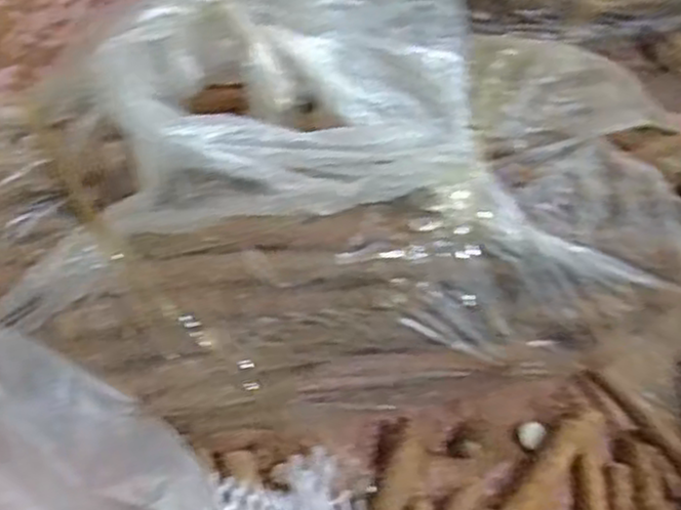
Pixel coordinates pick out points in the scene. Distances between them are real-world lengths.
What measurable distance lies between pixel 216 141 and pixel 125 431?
191mm

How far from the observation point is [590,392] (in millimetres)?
649

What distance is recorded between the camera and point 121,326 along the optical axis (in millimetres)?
503

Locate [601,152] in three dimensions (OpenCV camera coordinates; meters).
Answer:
(0.168, -0.067, 0.576)

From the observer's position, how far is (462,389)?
57.2 centimetres

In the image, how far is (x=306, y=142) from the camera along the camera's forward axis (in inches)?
18.03

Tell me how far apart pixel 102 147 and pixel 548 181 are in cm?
30.4

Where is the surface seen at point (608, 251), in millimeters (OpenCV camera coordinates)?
(168, 0, 557)

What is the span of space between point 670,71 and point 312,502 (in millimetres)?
624

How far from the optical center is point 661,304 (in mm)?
572

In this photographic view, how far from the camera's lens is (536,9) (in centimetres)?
80.5

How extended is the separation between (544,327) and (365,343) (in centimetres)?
11.8

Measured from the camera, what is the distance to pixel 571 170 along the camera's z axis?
0.568 m

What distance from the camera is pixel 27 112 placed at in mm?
543

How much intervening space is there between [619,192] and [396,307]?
6.43 inches

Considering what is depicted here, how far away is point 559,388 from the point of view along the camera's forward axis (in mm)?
652

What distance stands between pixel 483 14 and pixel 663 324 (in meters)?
0.326

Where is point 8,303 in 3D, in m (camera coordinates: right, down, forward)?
(-0.218, 0.031, 0.473)
